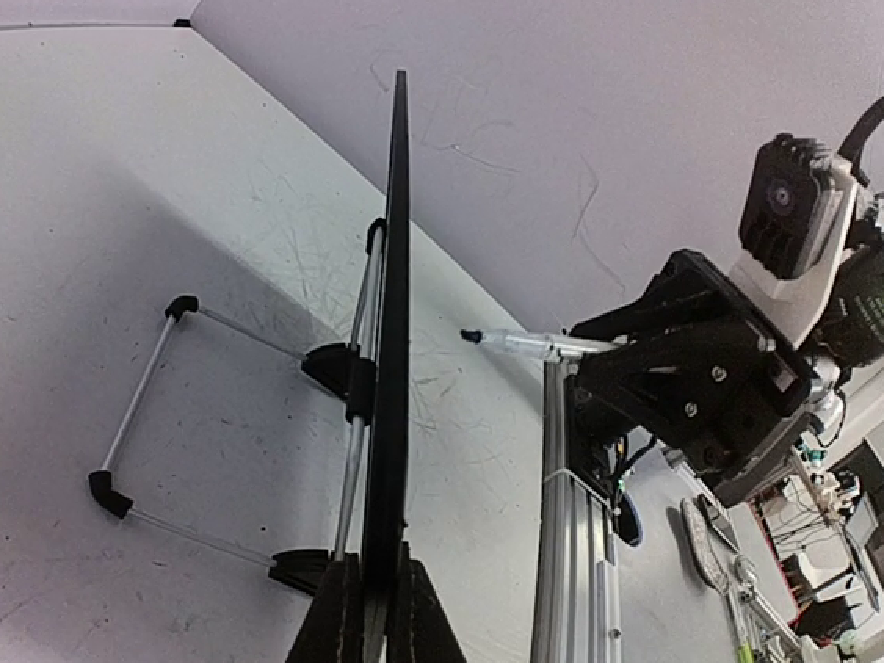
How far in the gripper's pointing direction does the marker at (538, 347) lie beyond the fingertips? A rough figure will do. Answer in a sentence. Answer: That'd be 0.10 metres.
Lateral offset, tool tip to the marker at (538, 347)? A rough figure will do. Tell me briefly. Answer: Something like 0.06 metres right.
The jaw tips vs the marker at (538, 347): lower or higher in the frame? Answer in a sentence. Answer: The jaw tips are lower in the frame.
